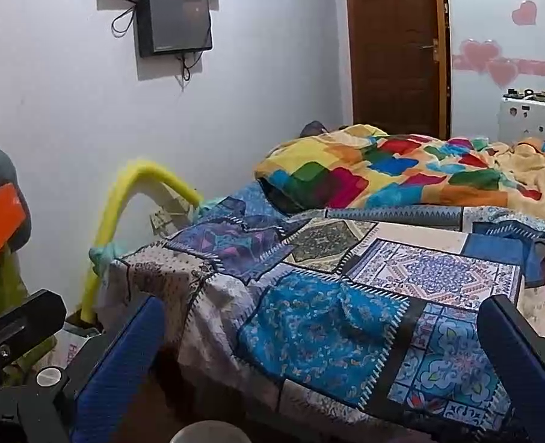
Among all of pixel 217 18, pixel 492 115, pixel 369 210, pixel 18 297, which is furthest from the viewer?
pixel 492 115

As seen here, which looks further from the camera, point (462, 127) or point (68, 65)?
point (462, 127)

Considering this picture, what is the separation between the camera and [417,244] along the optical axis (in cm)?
74.3

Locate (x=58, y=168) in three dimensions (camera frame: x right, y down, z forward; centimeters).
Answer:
(-76.9, -17.2, 115.8)

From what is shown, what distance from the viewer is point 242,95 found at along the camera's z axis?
1999 mm

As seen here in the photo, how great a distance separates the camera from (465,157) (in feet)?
3.97

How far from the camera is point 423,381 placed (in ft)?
1.63

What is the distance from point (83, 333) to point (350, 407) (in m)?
1.05

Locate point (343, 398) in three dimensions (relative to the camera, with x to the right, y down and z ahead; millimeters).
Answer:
(106, 284, 537)

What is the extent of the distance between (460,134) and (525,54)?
2.387 feet

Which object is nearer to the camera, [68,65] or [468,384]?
[468,384]

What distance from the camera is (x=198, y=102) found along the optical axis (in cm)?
171.2

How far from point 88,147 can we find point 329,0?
2.44 meters

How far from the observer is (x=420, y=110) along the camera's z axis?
288.2 cm

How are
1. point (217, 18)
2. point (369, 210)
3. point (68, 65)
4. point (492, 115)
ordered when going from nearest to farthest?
point (369, 210) → point (68, 65) → point (217, 18) → point (492, 115)

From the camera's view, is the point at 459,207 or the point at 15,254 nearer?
the point at 459,207

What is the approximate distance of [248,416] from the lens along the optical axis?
0.91 m

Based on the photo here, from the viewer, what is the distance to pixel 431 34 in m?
2.55

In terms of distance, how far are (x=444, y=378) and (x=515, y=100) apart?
185.6 cm

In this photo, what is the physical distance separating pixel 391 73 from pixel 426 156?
2027 millimetres

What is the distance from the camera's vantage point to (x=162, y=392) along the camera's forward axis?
1.01 meters

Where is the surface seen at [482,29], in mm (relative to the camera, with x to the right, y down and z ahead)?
(1316, -1221, 1863)

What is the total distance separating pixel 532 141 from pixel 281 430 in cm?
146.3
